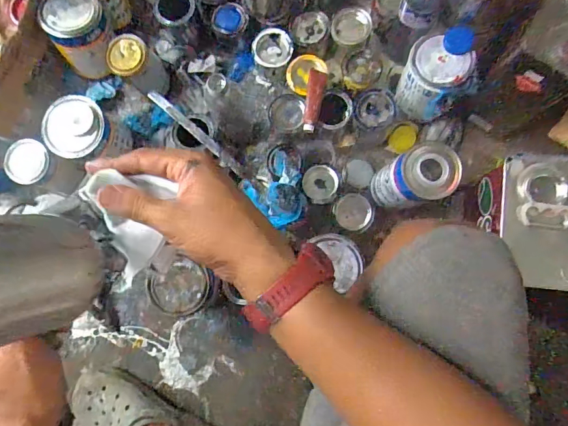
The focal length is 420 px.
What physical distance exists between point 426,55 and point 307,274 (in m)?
0.507

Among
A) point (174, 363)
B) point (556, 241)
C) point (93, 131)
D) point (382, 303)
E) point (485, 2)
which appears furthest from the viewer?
point (174, 363)

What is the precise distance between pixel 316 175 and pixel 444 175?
8.75 inches

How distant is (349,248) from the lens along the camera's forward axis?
25.11 inches

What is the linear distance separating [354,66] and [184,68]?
31.9 centimetres

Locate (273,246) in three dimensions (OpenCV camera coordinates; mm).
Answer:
(-7, 24, 302)

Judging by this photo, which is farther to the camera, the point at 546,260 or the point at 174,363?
the point at 174,363

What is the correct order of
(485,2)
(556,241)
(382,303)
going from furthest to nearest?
(485,2), (556,241), (382,303)

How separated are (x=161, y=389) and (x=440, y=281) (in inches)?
23.78

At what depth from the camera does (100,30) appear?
28.94 inches

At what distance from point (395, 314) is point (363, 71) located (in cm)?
52.6

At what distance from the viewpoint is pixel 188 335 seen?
30.47 inches

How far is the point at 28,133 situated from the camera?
759mm

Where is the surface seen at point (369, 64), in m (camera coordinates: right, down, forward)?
(0.151, -0.263, 0.732)

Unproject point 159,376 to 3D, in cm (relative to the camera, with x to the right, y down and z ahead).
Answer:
(-22.5, 29.7, 75.7)

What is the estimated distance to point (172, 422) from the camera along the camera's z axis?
2.207 ft

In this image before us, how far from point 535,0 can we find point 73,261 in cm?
64.5

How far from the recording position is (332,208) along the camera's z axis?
2.330ft

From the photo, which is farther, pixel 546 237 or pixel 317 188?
pixel 317 188

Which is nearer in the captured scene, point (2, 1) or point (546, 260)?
point (546, 260)

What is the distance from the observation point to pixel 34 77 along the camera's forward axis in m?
0.741

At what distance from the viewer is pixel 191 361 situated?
0.767 metres

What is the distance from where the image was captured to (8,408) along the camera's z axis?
0.303m
